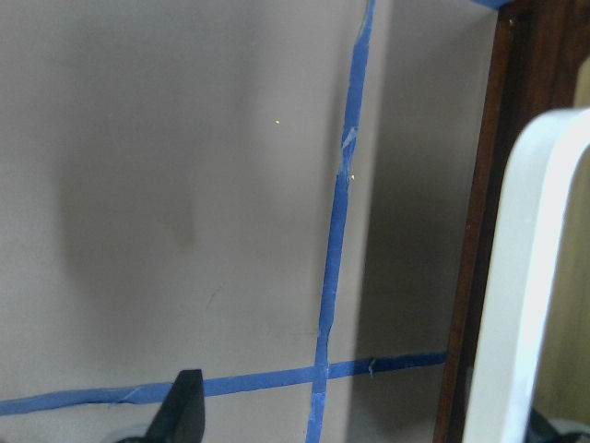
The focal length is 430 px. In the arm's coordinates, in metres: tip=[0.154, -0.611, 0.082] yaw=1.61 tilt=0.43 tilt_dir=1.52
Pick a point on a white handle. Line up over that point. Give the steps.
White handle: at (520, 276)
Spot straight below the gripper: (254, 304)
Error right in the image: about 0.052 m
Error up in the image: about 0.041 m
Image right, in the arm's axes = (cos(yaw), sin(yaw)) = (cos(1.61), sin(1.61)) = (-0.039, 0.999)
Image up, in the arm's axes = (-sin(yaw), cos(yaw)) = (-0.999, -0.039)
Move = error right * image right + error up * image up = 0.052 * (-0.039, 0.999) + 0.041 * (-0.999, -0.039) = (-0.043, 0.050) m
New position = tip + move = (0.154, -0.611) + (-0.043, 0.050) = (0.111, -0.561) m
Distance to move = sqrt((-0.043)^2 + 0.050^2) = 0.066 m
Lined up already (within 0.02 m)? 0.066 >= 0.02, so no
